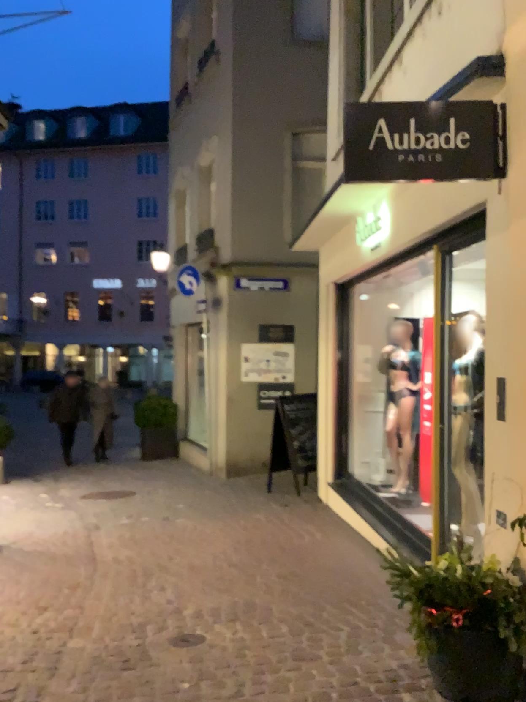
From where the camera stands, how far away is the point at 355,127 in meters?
3.25

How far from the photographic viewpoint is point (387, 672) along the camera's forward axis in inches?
123

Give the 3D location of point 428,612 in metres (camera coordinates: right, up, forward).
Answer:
(0.69, -1.09, 2.82)

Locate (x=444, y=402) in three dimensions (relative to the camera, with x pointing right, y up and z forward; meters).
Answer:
(1.21, -0.35, 4.50)

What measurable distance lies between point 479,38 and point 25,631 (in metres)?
3.92

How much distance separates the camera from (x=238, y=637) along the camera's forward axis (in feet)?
11.8

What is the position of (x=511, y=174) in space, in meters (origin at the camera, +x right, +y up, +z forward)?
(1.09, 0.77, 2.96)

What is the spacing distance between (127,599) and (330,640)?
1.42m

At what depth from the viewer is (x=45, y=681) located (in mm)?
3118

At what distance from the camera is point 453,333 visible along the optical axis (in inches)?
177

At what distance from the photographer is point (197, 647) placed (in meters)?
3.50

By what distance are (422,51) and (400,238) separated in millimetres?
1244

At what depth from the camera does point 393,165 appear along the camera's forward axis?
3184 millimetres

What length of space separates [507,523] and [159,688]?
1.70 metres

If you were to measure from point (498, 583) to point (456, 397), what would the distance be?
5.95 feet

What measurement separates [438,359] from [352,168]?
5.98ft

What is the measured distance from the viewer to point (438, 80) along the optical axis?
13.1 feet

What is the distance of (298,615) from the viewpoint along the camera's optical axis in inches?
154
